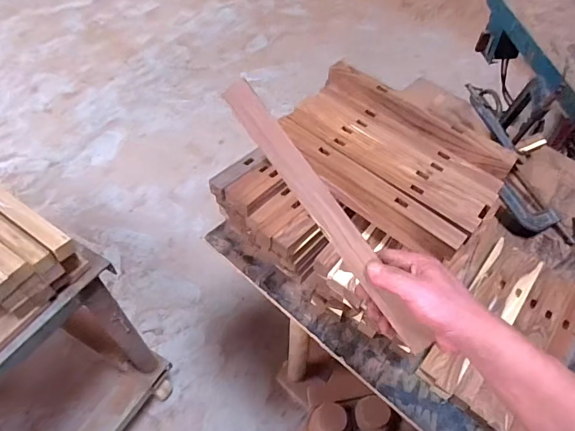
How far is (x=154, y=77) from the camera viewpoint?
87.96 inches

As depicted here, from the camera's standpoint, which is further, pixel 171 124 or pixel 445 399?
pixel 171 124

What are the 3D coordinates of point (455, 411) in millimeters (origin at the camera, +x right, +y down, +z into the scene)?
(256, 298, 606)

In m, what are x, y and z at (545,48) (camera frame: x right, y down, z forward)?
(0.697, -0.451, 1.066)

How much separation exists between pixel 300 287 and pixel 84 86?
6.323 ft

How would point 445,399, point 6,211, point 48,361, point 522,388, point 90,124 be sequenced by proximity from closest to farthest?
1. point 522,388
2. point 445,399
3. point 6,211
4. point 48,361
5. point 90,124

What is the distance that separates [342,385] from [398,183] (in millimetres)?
706

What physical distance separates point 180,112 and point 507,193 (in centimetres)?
163.9

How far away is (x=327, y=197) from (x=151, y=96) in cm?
194.3

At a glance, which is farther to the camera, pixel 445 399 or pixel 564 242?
pixel 564 242

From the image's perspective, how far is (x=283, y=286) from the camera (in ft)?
2.422

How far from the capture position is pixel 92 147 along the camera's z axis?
6.357 ft

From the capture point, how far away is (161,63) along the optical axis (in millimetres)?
2307

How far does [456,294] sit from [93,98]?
84.89 inches

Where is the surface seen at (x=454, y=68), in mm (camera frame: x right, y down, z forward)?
(918, -808, 2220)

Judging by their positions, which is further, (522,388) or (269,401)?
(269,401)

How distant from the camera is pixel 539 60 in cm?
108.7

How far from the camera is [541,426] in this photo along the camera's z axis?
318mm

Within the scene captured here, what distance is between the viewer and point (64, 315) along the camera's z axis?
75.0 cm

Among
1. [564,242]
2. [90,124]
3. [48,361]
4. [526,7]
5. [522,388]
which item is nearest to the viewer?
[522,388]

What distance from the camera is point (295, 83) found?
227.8 cm

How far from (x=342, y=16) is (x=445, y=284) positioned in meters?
2.509

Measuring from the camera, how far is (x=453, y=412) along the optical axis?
0.606m
